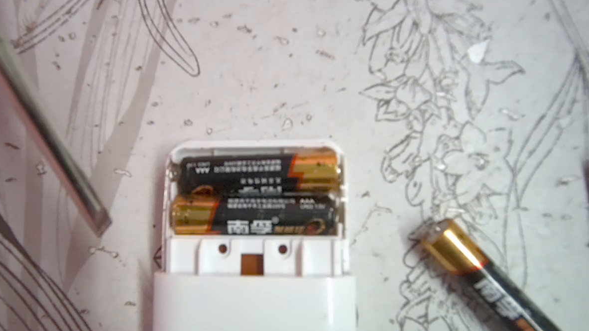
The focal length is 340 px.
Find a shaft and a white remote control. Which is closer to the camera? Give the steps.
Shaft: pixel (10, 66), depth: about 11.4 cm
White remote control: pixel (254, 325), depth: about 8.4 cm
Depths: 8.4 < 11.4
Closer: white remote control
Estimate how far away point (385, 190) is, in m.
0.10
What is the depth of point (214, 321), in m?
0.09
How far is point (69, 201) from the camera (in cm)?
10.9
